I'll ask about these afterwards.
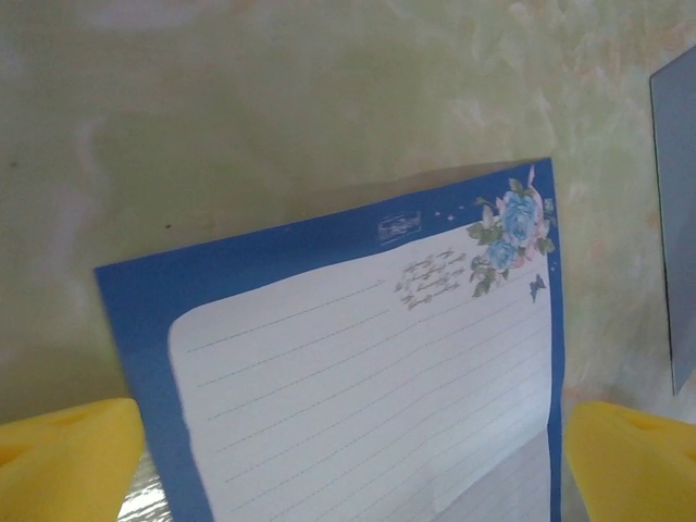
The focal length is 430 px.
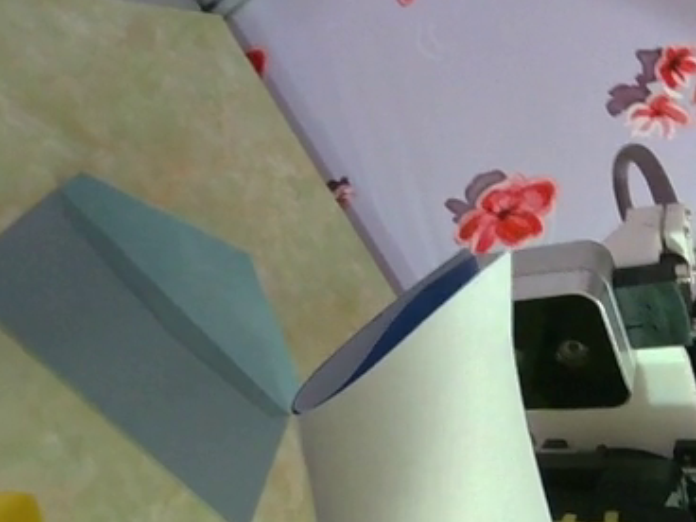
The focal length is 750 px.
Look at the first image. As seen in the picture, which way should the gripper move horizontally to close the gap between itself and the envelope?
right
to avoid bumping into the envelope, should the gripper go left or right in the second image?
right
